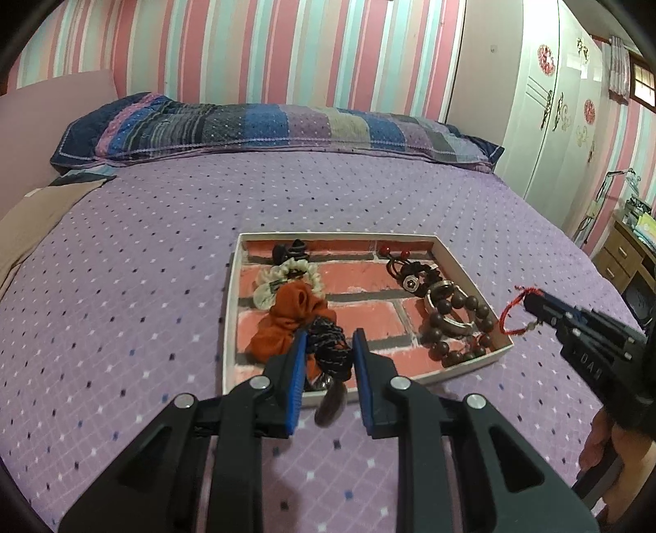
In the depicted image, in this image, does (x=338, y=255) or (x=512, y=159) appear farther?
(x=512, y=159)

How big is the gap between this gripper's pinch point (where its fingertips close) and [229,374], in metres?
0.129

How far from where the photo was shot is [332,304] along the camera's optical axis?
31.2 cm

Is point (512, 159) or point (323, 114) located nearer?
point (323, 114)

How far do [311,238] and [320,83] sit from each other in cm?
135.6

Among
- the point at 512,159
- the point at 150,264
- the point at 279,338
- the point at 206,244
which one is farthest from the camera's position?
the point at 512,159

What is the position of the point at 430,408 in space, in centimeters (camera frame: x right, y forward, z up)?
(3.0, 6.1, -4.1)

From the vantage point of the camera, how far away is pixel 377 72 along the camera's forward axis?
1.204m

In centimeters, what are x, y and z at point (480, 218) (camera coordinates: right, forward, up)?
(42.4, 60.6, 14.2)

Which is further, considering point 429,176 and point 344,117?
point 344,117

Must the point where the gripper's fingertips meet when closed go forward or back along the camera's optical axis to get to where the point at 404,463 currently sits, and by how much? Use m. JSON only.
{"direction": "back", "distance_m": 0.086}

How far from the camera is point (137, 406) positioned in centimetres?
16.6

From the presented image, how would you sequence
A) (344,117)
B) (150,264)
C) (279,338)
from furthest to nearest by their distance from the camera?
(344,117)
(150,264)
(279,338)

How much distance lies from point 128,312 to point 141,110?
3.881ft

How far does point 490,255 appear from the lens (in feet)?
1.523

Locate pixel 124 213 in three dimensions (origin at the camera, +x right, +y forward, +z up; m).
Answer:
(-0.460, 0.422, 0.126)

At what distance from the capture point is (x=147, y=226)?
39.9cm

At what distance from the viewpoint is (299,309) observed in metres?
0.245

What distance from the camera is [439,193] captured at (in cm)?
69.6

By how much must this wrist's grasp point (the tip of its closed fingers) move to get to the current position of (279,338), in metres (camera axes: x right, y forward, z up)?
(-0.046, 0.097, -0.031)

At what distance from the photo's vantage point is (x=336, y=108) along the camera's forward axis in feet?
3.935

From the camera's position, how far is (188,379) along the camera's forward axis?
20.7cm

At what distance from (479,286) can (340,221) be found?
0.920 feet

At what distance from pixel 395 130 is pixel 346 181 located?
512mm

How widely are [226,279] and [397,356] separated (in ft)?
0.780

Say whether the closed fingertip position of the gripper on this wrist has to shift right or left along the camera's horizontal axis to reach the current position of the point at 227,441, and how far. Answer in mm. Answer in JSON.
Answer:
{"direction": "left", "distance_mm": 25}

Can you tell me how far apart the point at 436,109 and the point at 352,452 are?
1.930 m
